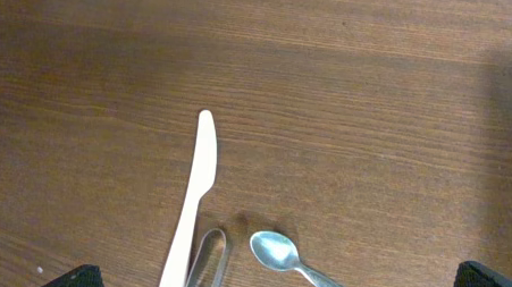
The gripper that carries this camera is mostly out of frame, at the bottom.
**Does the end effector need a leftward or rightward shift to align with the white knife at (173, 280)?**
I'd say left.

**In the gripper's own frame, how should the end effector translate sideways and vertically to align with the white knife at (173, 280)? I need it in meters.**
The alignment correction needed for the white knife at (173, 280) in the gripper frame is 0.092 m to the left and 0.163 m down.

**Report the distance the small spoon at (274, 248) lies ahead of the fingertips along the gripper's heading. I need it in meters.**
0.170 m.

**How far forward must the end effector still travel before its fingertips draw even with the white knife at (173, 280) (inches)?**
That'd be 6.4 in.

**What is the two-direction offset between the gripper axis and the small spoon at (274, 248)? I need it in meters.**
You'd move 0.006 m to the left and 0.135 m down.

